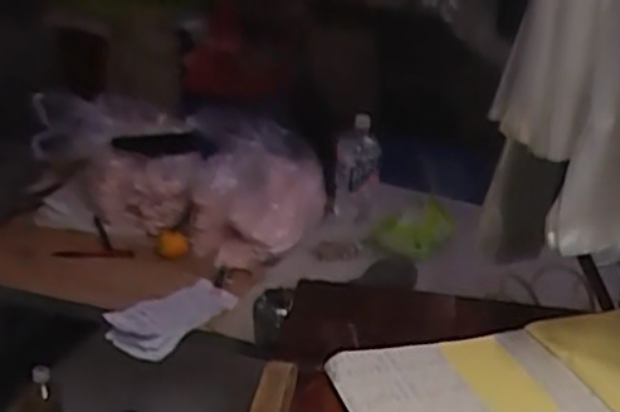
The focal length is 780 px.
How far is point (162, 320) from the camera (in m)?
1.184
